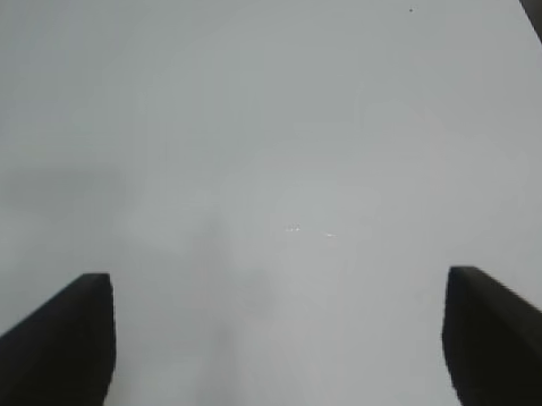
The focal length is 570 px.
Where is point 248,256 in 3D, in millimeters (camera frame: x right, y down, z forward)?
(-15, 36, 384)

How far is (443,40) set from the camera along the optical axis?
47.6cm

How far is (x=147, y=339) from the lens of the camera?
0.104m

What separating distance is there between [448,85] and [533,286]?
170mm

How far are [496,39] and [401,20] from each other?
7.9cm

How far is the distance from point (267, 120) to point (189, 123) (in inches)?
2.41

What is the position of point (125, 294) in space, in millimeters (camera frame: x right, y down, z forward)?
(-93, 58, 369)

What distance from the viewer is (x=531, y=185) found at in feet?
1.311

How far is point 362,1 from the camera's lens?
1.660 ft

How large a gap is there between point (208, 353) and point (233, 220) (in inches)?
3.59

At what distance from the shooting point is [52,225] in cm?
40.5

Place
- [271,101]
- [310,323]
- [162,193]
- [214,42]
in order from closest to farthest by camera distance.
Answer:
[310,323] < [162,193] < [271,101] < [214,42]

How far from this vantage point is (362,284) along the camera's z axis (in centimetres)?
37.0

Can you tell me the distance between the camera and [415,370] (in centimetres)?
10.5

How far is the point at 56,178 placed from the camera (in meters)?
0.425

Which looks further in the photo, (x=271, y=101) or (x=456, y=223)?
(x=271, y=101)

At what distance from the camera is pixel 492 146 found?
16.45 inches

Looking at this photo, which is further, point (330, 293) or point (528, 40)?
point (528, 40)

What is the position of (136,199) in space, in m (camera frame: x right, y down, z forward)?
(-0.097, -0.003, 0.411)

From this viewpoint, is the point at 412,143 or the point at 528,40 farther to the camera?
the point at 528,40

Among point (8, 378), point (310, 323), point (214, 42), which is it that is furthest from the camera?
point (214, 42)

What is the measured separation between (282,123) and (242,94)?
46 millimetres

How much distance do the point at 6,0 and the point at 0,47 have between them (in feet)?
0.213
